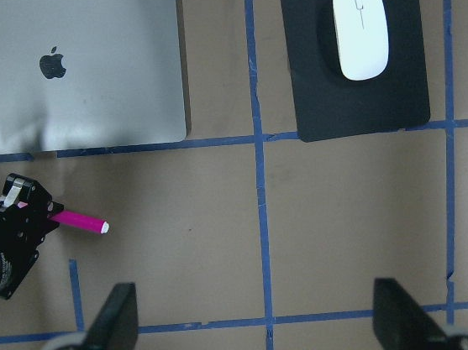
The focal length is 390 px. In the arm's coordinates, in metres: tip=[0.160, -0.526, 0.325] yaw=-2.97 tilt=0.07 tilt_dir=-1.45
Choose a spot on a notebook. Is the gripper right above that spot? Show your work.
Notebook: pixel (67, 54)
Spot straight below the gripper: (233, 183)
Offset right in the picture ≈ -0.194 m
Offset up in the picture ≈ 0.163 m
Picture right, in the arm's axes = (cos(yaw), sin(yaw)) = (cos(-2.97), sin(-2.97)) = (-0.985, -0.171)
Picture up, in the arm's axes = (-sin(yaw), cos(yaw)) = (0.171, -0.985)
Move = offset right × picture right + offset up × picture up = -0.194 × (-0.985, -0.171) + 0.163 × (0.171, -0.985) = (0.219, -0.127) m
Goal = tip + move = (0.160, -0.526) + (0.219, -0.127) = (0.379, -0.653) m
Length of the move = √(0.219² + (-0.127)²) = 0.253 m
Lined up (within 0.02 m)? 0.253 ≥ 0.02, so no
